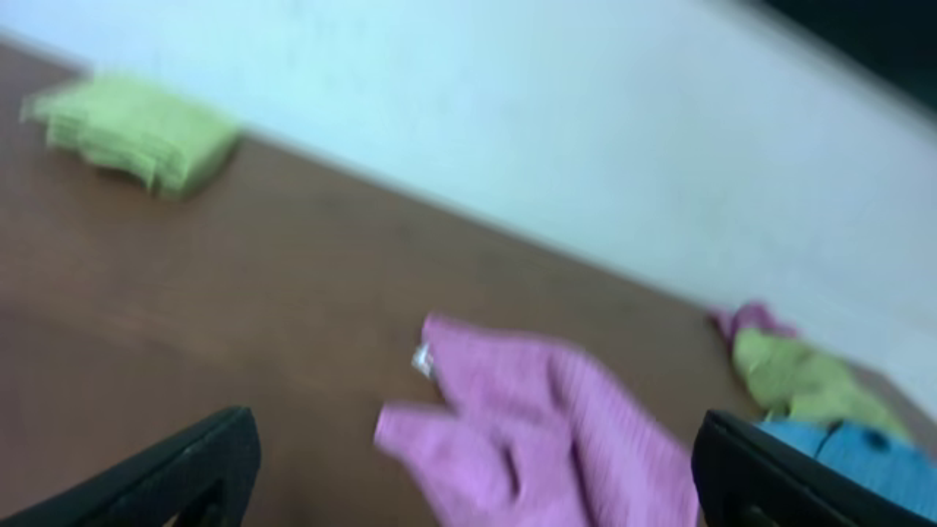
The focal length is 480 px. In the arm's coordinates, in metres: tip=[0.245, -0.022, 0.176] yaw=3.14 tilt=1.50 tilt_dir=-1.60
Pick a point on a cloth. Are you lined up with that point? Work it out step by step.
Cloth: at (545, 454)
Going straight down, the gripper lands: below the picture
Offset right in the picture ≈ 0.142 m
Offset up in the picture ≈ 0.163 m
Picture right, in the arm's axes = (cos(yaw), sin(yaw)) = (cos(3.14), sin(3.14)) = (-1.000, 0.002)
Picture up, in the arm's axes = (-sin(yaw), cos(yaw)) = (-0.002, -1.000)
Move = offset right × picture right + offset up × picture up = 0.142 × (-1.000, 0.002) + 0.163 × (-0.002, -1.000) = (-0.142, -0.163) m
New position = tip + move = (0.245, -0.022) + (-0.142, -0.163) = (0.103, -0.185) m
Distance to move = √((-0.142)² + (-0.163)²) = 0.216 m
Lined up (within 0.02 m)? 0.216 ≥ 0.02, so no
